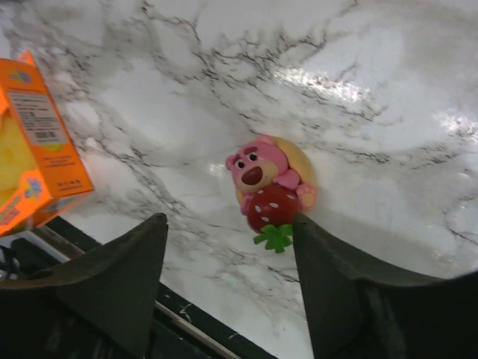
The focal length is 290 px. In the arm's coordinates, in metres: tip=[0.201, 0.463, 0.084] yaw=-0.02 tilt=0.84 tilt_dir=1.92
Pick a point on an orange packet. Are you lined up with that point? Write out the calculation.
Orange packet: pixel (30, 149)
Going straight down, the gripper lands at: (243, 212)
Offset right in the image ≈ -0.192 m
Offset up in the image ≈ 0.038 m
Image right, in the arm's axes = (cos(yaw), sin(yaw)) = (cos(-0.02), sin(-0.02)) = (1.000, -0.020)
Image up, in the arm's axes = (-sin(yaw), cos(yaw)) = (0.020, 1.000)
Move = offset right · image right + offset up · image up = -0.192 · (1.000, -0.020) + 0.038 · (0.020, 1.000) = (-0.191, 0.042) m
Goal = tip + move = (0.201, 0.463) + (-0.191, 0.042) = (0.010, 0.505) m
Distance to move = √((-0.191)² + 0.042²) = 0.196 m
Lined up (within 0.02 m)? 0.196 ≥ 0.02, so no
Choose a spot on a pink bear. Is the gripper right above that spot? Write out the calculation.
Pink bear: pixel (270, 186)
Going straight down, the gripper lands at: (243, 212)
Offset right in the image ≈ 0.014 m
Offset up in the image ≈ 0.014 m
Image right, in the arm's axes = (cos(yaw), sin(yaw)) = (cos(-0.02), sin(-0.02)) = (1.000, -0.020)
Image up, in the arm's axes = (-sin(yaw), cos(yaw)) = (0.020, 1.000)
Move = offset right · image right + offset up · image up = 0.014 · (1.000, -0.020) + 0.014 · (0.020, 1.000) = (0.014, 0.014) m
Goal = tip + move = (0.201, 0.463) + (0.014, 0.014) = (0.215, 0.477) m
Distance to move = √(0.014² + 0.014²) = 0.01980 m
Lined up (within 0.02 m)? 0.01980 < 0.02, so yes
